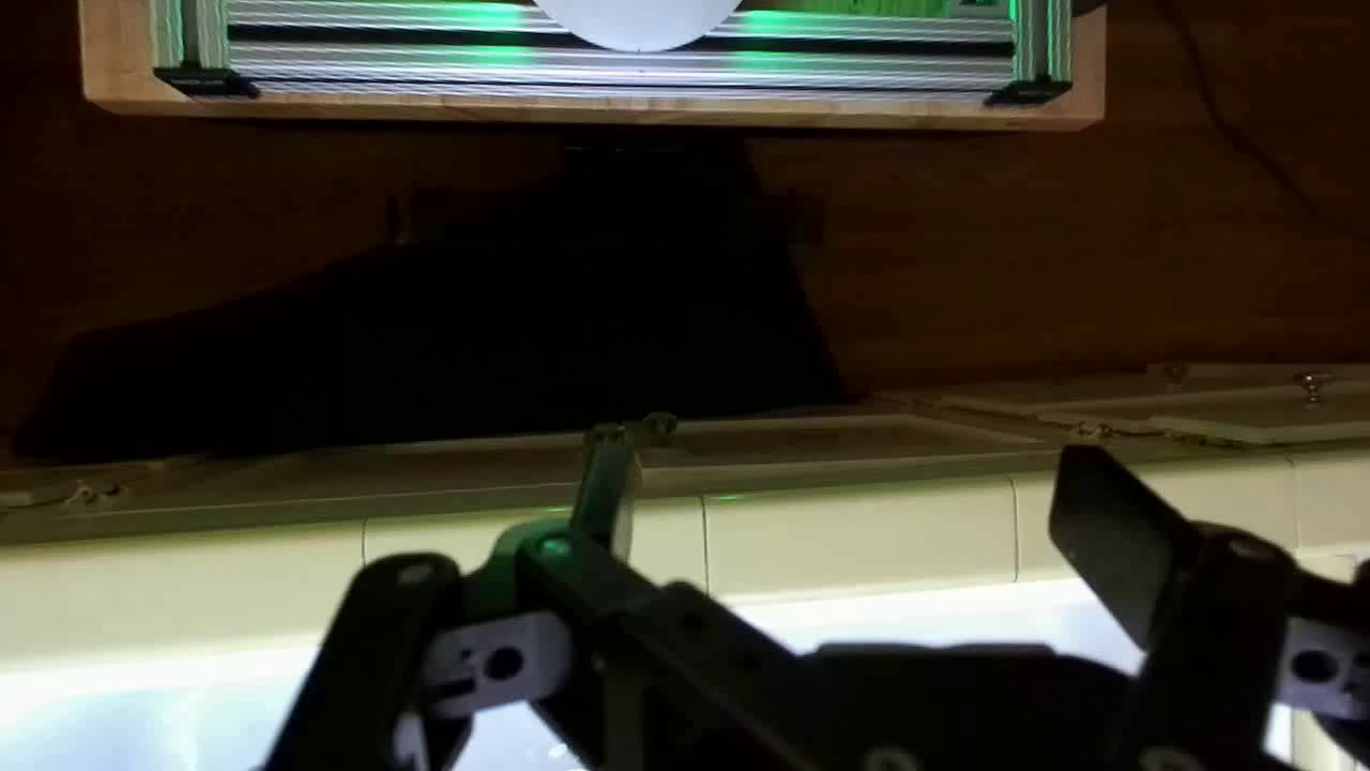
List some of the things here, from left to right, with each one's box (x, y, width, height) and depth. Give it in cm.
1. white cabinet: [0, 523, 362, 147]; 33.9 cm
2. wooden board: [0, 0, 1370, 435]; 150.5 cm
3. white cabinet: [365, 497, 342, 91]; 37.8 cm
4. white cabinet: [705, 477, 310, 125]; 39.5 cm
5. white cabinet: [1010, 456, 289, 124]; 41.9 cm

